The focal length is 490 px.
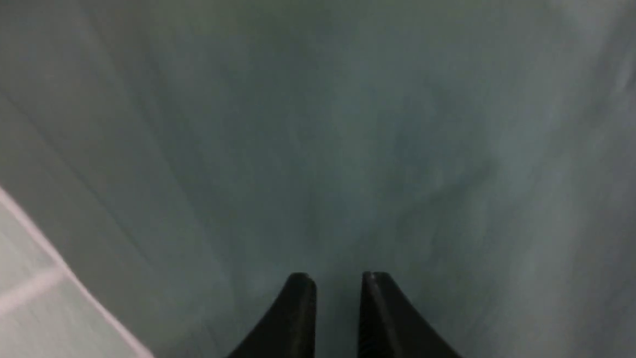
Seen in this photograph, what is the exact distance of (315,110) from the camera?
0.13 m

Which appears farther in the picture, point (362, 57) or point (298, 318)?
point (362, 57)

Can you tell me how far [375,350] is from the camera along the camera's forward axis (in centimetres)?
9.2

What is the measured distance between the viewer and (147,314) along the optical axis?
0.15 m

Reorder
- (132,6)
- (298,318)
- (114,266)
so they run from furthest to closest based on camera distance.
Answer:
(114,266) > (132,6) > (298,318)

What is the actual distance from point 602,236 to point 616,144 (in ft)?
0.09

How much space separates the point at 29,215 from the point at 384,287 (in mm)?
103

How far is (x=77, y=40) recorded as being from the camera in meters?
0.13

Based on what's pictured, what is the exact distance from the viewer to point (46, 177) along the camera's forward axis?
0.456 ft

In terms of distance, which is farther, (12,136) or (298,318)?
(12,136)

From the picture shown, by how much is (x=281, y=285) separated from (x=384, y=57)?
0.07 meters

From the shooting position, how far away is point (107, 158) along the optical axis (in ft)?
0.45

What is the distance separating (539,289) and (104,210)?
0.13m

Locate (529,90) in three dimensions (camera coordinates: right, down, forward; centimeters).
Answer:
(5.5, -2.3, 12.9)

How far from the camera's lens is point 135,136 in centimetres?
13.3

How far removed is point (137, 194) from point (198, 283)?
0.102ft

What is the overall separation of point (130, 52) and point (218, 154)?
34 mm

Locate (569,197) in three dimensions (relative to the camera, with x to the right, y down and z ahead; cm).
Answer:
(7.0, 0.5, 13.7)

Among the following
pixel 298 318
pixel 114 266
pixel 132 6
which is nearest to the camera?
pixel 298 318

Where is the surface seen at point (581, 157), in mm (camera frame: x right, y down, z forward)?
(72, -6, 134)

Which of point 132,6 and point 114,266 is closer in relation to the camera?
point 132,6

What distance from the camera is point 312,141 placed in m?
0.13

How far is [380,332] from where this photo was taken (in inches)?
3.45
